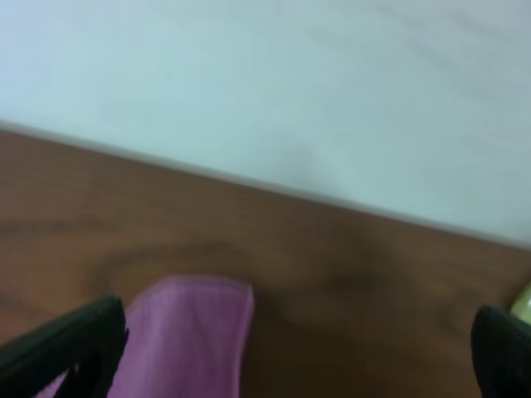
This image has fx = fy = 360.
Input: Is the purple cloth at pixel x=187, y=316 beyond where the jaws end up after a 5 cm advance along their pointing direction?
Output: yep
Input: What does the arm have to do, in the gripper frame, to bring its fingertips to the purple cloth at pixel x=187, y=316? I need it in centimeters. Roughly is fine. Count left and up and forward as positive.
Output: 7, -9, 10
